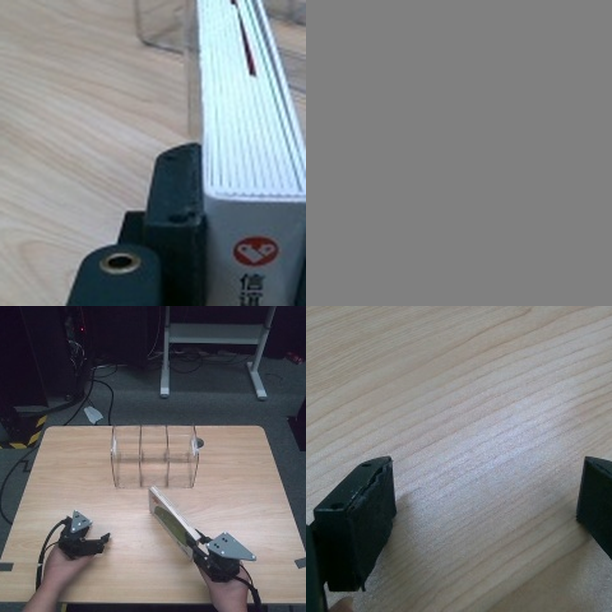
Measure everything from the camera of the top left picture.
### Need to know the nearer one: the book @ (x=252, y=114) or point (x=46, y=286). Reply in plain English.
The nearer one is the book @ (x=252, y=114).

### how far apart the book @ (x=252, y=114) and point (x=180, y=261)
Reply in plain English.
My estimate is 3.0 centimetres.

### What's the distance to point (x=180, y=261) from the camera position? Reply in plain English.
7.6 centimetres, roughly.

